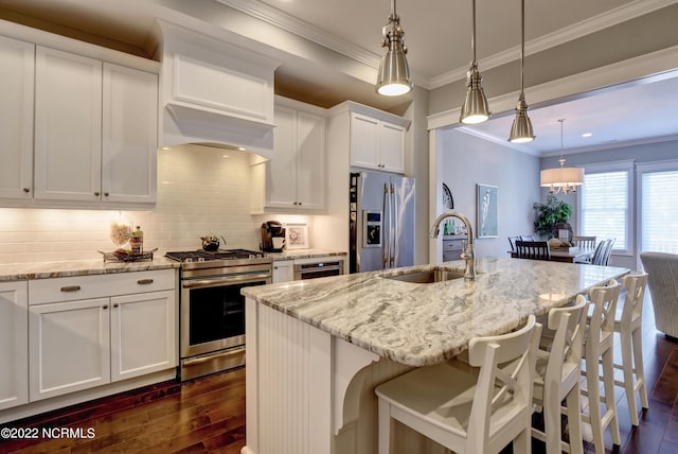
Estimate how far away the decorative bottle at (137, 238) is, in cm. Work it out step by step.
Edges: (137, 226), (136, 254)
Real size ~ 21.4 cm
Size in pixels = sqrt((137 - 136)**2 + (254 - 226)**2) = 28 px
Focal length ~ 340 px
Depth = focal length * real size / size in pixels = 340 * 21.4 / 28 = 259.9 cm
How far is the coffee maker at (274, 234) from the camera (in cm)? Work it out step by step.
Edges: (273, 220), (273, 252)
Real size ~ 31.6 cm
Size in pixels = 252 - 220 = 32 px
Depth = focal length * real size / size in pixels = 340 * 31.6 / 32 = 335.8 cm
